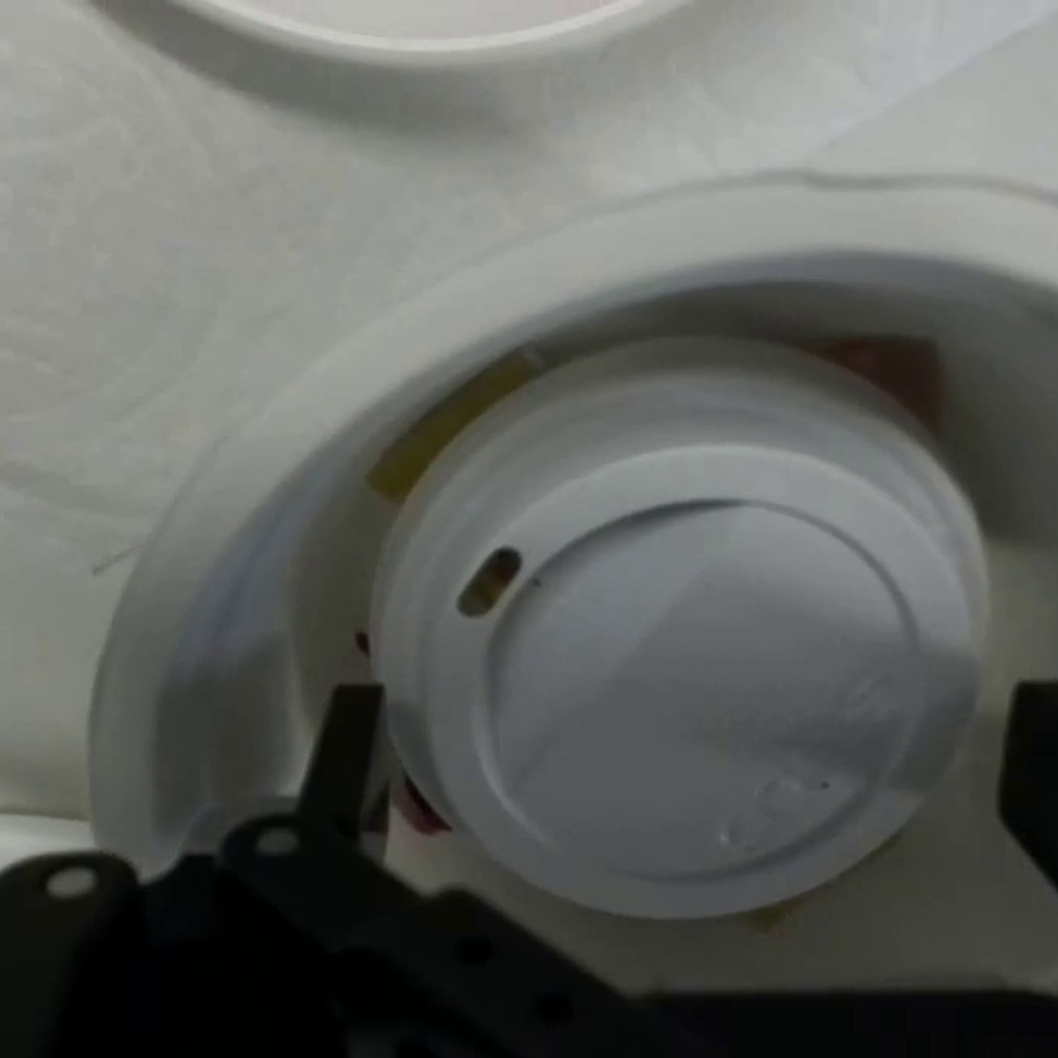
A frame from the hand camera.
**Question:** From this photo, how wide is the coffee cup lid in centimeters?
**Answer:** I'd put it at 8 cm.

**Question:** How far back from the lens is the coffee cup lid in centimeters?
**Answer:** It's 16 cm away.

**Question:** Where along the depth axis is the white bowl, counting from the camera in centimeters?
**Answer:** 10 cm or so.

